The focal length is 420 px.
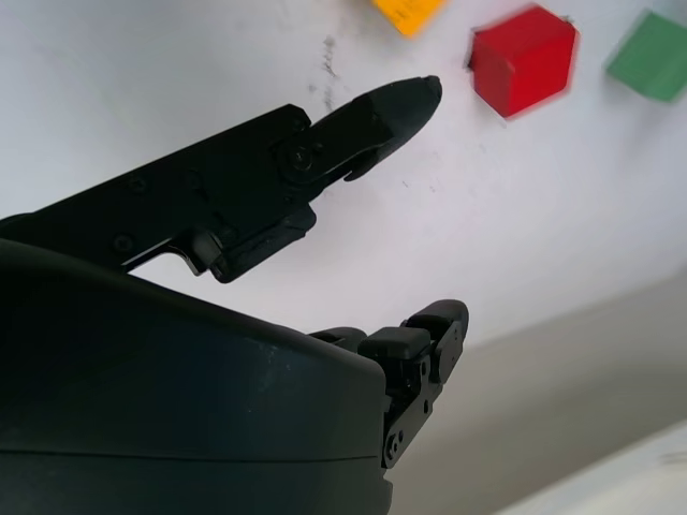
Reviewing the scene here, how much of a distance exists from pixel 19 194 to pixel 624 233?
2.447ft

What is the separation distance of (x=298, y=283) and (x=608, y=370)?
1099mm

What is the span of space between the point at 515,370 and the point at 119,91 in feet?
3.48

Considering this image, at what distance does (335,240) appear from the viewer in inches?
16.22

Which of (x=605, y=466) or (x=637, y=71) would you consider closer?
(x=637, y=71)

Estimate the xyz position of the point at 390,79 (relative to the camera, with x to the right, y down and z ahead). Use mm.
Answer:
(26, -125, 294)

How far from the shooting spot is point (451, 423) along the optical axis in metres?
1.05

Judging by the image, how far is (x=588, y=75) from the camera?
1.184ft

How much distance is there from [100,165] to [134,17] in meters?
0.10

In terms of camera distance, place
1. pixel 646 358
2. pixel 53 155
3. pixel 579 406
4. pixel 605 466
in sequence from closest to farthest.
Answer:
1. pixel 53 155
2. pixel 605 466
3. pixel 579 406
4. pixel 646 358

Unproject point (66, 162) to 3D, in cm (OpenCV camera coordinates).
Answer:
(-17.8, -6.0, 26.0)

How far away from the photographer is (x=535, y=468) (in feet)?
3.24

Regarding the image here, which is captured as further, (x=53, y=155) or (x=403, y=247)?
(x=403, y=247)

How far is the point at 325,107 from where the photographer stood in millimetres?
293

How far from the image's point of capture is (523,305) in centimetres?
73.3

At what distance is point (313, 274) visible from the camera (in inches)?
17.45

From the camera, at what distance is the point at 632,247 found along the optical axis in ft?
2.33

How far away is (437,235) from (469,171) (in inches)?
3.52

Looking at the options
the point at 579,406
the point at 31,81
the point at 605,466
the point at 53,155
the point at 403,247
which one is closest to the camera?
the point at 31,81

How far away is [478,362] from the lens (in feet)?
3.00

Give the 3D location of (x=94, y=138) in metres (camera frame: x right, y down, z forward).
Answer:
(-0.157, -0.073, 0.255)

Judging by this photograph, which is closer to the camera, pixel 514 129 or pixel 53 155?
pixel 53 155

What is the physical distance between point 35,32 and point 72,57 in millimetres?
17
